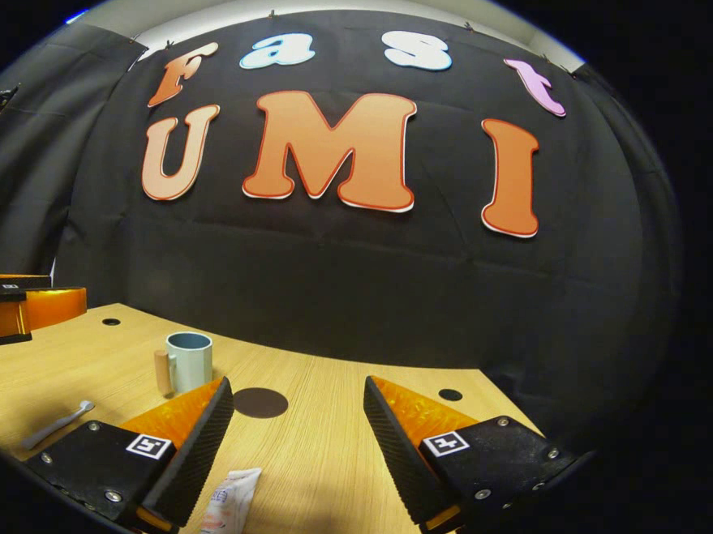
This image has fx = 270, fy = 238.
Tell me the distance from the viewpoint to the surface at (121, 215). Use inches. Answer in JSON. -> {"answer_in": 21.2}
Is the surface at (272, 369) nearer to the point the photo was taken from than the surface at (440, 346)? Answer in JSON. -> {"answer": true}
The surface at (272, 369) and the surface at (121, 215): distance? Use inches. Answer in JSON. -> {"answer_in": 27.5}
